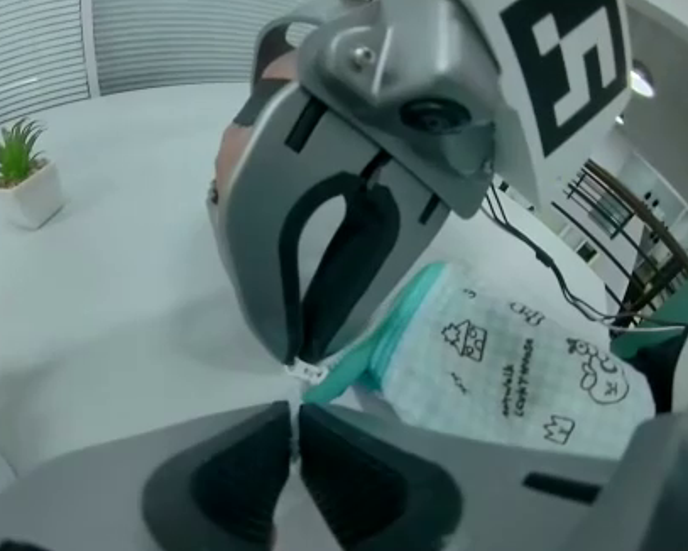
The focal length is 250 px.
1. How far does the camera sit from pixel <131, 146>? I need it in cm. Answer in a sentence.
Pixel <131, 146> is at a depth of 23.7 centimeters.
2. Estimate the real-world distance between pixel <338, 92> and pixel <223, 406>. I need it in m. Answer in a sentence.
distance from pixel <338, 92> to pixel <223, 406> is roughly 0.137 meters
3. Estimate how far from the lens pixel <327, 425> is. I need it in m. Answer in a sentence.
Looking through the camera, pixel <327, 425> is about 0.070 meters away.
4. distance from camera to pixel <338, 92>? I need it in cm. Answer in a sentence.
Looking through the camera, pixel <338, 92> is about 7.1 centimeters away.
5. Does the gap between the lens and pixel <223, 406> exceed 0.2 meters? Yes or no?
no
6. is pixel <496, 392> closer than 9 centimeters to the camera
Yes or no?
no
